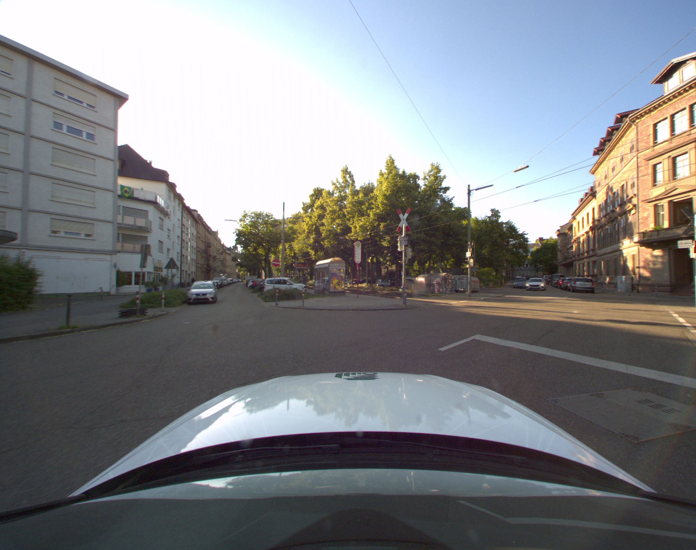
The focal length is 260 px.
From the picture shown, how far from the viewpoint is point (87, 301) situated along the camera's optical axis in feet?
62.7

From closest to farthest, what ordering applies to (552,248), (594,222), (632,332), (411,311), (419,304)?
1. (632,332)
2. (411,311)
3. (419,304)
4. (594,222)
5. (552,248)

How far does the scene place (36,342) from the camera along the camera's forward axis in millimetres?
6217

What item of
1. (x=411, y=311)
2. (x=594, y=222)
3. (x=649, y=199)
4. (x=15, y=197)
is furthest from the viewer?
(x=594, y=222)

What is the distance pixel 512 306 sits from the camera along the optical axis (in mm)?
12755

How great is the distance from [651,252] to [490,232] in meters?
22.7

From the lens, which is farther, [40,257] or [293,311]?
[40,257]

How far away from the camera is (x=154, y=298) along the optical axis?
49.8 feet

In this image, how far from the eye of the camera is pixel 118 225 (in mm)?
26818

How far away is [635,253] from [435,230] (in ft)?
62.7

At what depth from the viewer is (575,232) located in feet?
167

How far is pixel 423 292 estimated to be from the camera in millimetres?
23814

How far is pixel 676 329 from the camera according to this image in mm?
6746

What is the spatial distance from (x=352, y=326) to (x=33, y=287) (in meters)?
16.2

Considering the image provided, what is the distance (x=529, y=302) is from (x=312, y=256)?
47.1m

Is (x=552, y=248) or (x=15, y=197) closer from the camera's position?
(x=15, y=197)

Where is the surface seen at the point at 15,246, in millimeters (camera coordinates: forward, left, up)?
(19778, 25610, 2022)

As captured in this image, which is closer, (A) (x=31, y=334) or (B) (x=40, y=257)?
(A) (x=31, y=334)

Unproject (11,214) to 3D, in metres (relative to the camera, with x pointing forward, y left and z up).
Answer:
(19.81, 25.94, 4.45)

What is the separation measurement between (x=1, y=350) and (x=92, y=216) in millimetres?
24951

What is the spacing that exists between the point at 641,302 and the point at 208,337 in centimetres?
2136

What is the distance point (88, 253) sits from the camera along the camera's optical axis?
23.2m

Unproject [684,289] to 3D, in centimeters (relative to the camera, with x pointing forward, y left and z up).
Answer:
(2147, -2737, -132)
